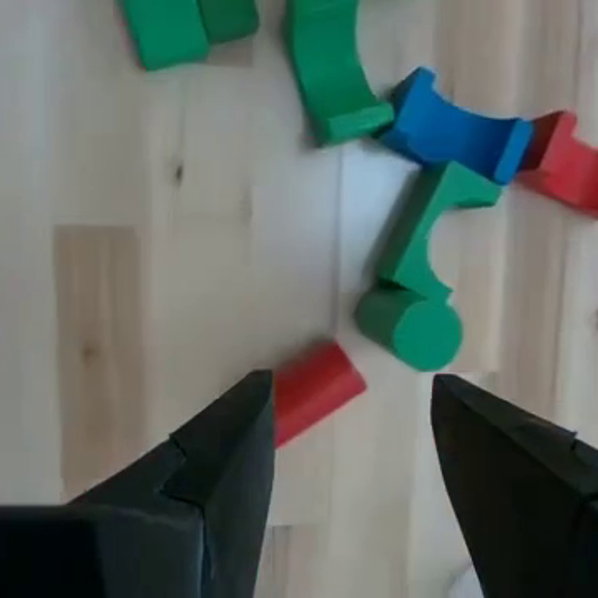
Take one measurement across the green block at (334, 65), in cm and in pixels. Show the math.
Actual span ≈ 3.0 cm
Edges: (295, 78), (359, 58)
Span in the image = sqrt((359 - 295)^2 + (78 - 58)^2) = 67 px
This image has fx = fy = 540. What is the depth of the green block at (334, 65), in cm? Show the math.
Distance = focal length * actual span / span in the image = 540 * 3.0 / 67 = 24.2 cm
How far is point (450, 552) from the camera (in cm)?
29.6
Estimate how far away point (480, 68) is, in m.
0.263
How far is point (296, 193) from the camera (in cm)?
25.6
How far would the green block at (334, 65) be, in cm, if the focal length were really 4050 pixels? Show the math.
Distance = focal length * actual span / span in the image = 4050 * 3.0 / 67 = 181.3 cm
